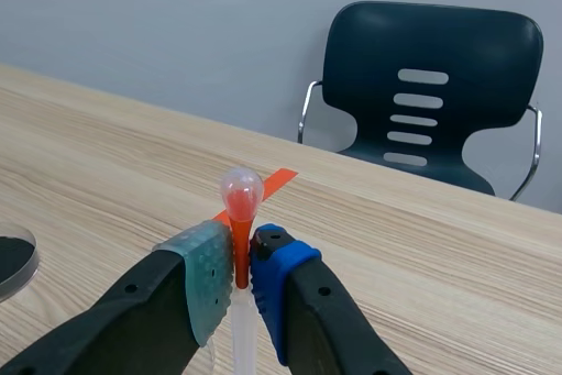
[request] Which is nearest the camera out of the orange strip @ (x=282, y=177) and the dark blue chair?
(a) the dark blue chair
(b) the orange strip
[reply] b
